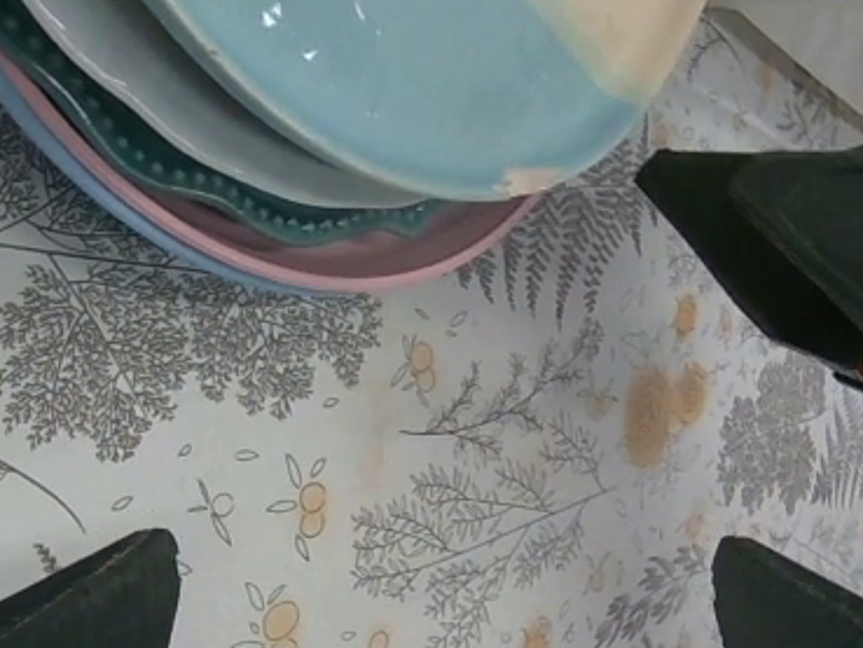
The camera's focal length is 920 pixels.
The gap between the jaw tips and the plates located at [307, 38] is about 95 millimetres.
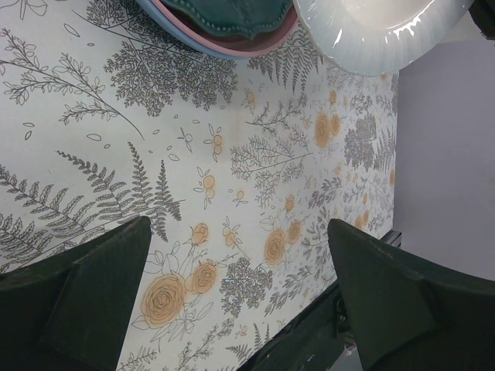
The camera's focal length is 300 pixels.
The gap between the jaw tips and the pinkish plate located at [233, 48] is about 135 millimetres.
